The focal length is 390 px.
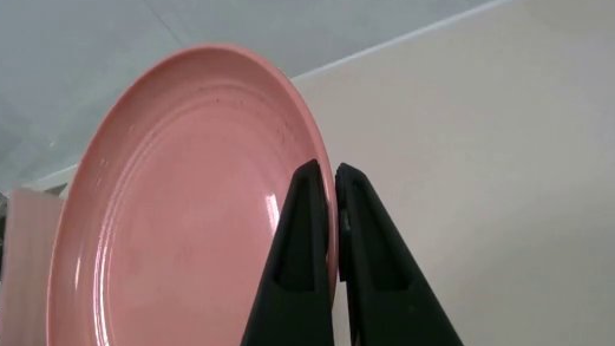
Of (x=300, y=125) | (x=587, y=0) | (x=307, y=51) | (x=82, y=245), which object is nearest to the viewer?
(x=300, y=125)

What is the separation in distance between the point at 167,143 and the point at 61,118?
3.144ft

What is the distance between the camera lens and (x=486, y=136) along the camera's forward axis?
346mm

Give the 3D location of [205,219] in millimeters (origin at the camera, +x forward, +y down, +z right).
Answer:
(161, 19, -43)

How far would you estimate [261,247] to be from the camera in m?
0.142

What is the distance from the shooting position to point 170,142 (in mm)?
180

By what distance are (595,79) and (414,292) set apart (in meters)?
0.358

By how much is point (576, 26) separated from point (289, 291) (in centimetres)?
44.5

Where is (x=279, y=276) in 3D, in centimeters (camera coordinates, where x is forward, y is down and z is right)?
(8.1, 2.2, -0.6)

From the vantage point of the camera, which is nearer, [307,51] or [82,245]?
[82,245]

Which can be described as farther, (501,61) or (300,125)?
(501,61)

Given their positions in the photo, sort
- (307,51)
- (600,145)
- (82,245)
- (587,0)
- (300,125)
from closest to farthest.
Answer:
(300,125) → (82,245) → (600,145) → (587,0) → (307,51)

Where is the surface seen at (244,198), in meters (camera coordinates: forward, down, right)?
(0.152, 0.010, -0.025)

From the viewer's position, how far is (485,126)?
1.161ft

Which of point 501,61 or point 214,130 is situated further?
point 501,61

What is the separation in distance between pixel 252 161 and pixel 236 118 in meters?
0.020

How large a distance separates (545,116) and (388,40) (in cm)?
29.0

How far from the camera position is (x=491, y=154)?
330 millimetres

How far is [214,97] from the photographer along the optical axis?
16.7 centimetres

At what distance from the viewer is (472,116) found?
371mm

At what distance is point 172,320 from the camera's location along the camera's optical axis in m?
0.154

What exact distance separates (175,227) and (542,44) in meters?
0.402

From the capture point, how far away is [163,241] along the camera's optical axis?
17.0cm
